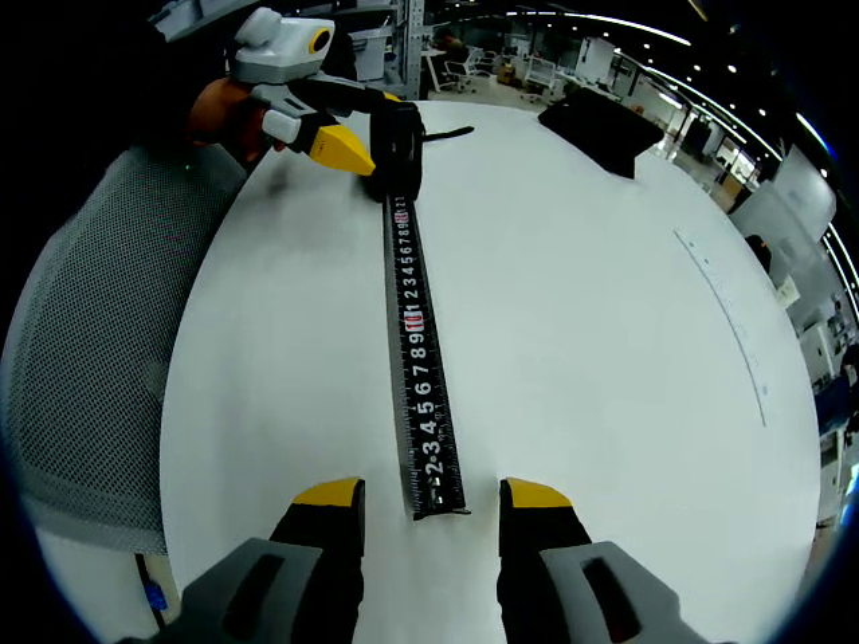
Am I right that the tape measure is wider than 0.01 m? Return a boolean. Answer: true
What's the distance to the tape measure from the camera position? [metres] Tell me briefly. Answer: From the viewpoint of this photo, the tape measure is 0.136 m away.
